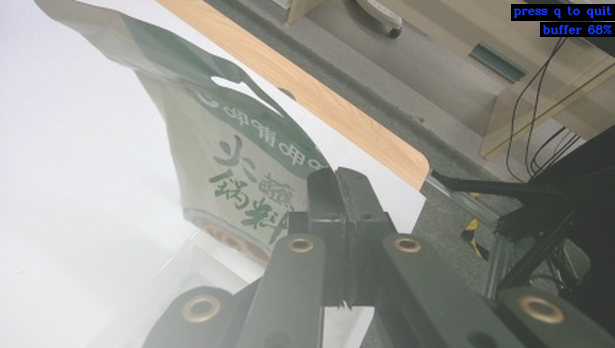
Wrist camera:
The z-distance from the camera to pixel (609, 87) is 1.088 meters.
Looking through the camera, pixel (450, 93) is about 1.685 meters away.
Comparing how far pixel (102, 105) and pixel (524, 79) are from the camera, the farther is pixel (524, 79).
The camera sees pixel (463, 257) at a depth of 1.182 meters.
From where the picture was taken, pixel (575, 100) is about 1.163 meters away.
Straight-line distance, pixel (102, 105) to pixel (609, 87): 1.495 meters.
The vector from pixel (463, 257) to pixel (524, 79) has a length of 0.730 meters.
